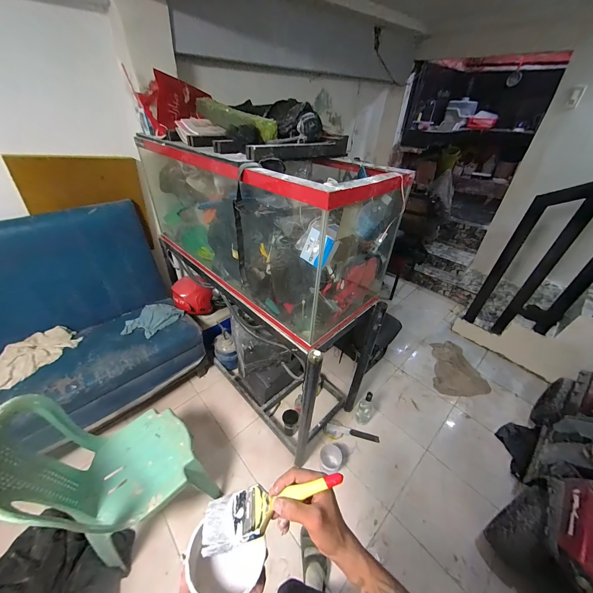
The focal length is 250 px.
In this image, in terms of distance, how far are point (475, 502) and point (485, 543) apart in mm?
148

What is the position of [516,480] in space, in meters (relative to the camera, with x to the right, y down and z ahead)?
(1.133, 0.945, 1.290)

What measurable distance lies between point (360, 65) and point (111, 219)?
7.378 ft

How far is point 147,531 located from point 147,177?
5.639ft

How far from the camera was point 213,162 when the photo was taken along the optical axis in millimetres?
827

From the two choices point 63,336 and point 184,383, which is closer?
point 63,336

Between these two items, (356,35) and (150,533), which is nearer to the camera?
(150,533)

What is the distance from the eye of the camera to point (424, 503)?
1.232 m

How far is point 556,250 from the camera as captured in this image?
1.580 meters

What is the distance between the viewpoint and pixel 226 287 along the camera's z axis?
113.5cm

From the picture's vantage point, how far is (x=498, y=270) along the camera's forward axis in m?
1.799

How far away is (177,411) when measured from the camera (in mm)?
1557

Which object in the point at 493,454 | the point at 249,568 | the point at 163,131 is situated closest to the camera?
the point at 249,568

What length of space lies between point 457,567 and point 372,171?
1.645 meters

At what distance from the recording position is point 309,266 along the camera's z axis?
0.792 meters

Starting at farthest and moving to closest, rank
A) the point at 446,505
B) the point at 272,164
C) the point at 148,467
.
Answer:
the point at 446,505 → the point at 148,467 → the point at 272,164

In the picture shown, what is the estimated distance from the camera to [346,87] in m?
2.157

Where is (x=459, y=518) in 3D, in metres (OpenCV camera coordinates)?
(0.766, 1.043, 1.180)

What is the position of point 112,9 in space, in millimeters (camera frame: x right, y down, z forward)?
(-762, -1184, 1038)

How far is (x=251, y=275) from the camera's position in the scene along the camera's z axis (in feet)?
3.148

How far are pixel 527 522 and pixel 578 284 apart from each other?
1.428m

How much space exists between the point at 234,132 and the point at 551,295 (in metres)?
2.499

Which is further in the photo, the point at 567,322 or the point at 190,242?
the point at 567,322
